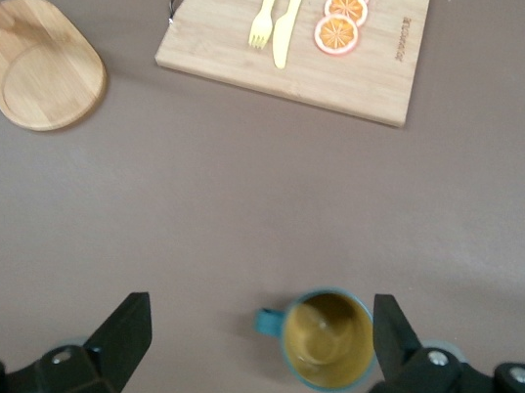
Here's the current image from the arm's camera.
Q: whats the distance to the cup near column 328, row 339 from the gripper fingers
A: Around 0.249 meters, I'd say.
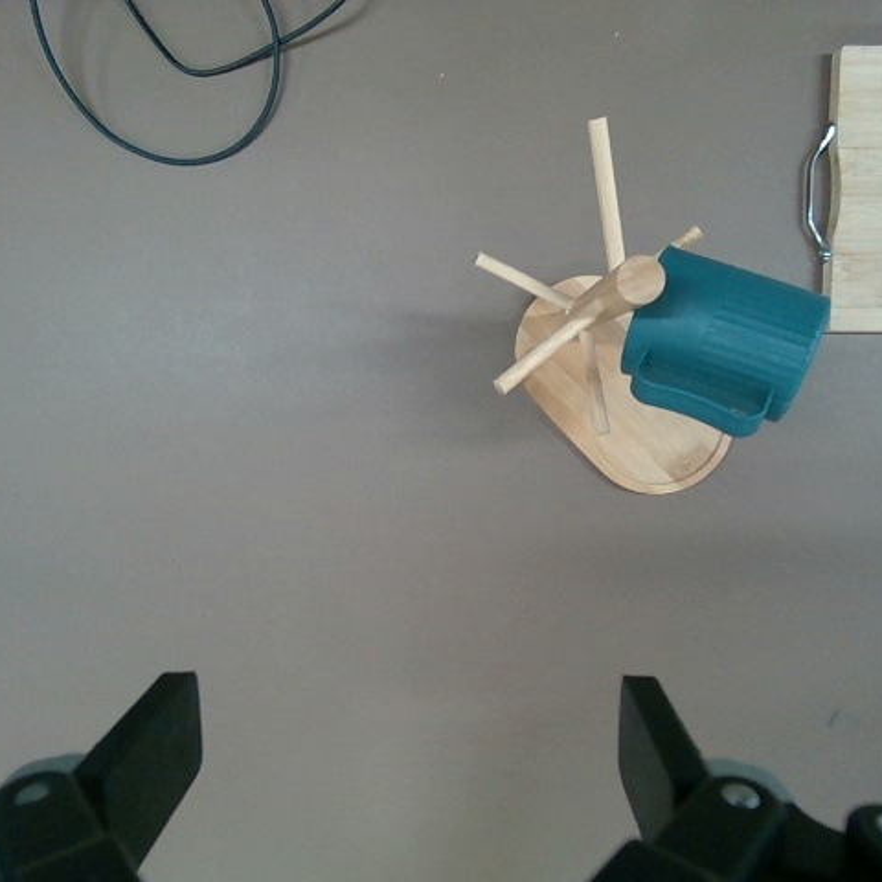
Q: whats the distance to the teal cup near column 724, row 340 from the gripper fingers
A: Around 0.285 meters, I'd say.
